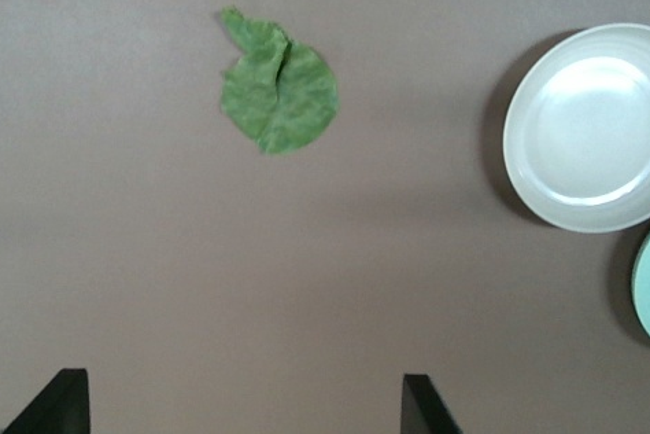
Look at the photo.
Give your best guess for how wide the lettuce @ 279,94 is.
[a] 23.1 centimetres [b] 4.9 centimetres [c] 10.7 centimetres [d] 50.1 centimetres
-> c
Along the viewing direction, how far away is the lettuce @ 279,94?
[a] 73.7 centimetres [b] 106.2 centimetres [c] 51.2 centimetres [d] 35.5 centimetres
-> c
